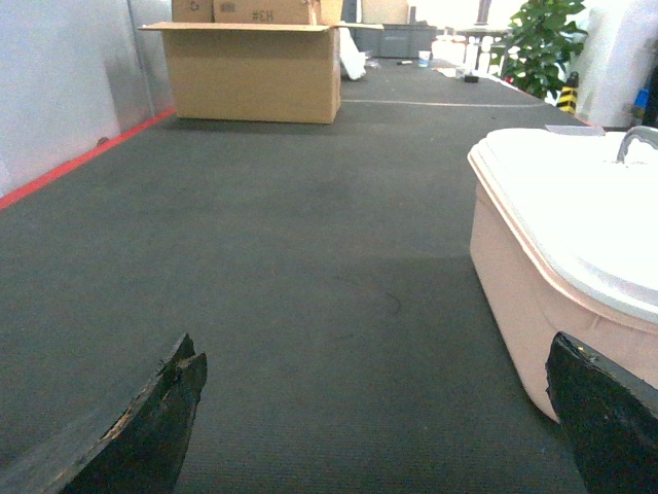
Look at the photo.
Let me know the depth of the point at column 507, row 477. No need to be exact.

12 in

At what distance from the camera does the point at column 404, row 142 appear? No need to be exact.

41 in

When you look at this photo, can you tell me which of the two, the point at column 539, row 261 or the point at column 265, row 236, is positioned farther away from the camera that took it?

the point at column 265, row 236

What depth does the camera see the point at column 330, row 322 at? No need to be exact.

17 in

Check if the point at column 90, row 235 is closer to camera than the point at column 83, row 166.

yes

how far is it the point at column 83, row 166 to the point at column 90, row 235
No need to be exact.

13 in

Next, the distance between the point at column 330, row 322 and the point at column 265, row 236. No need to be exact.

8 in

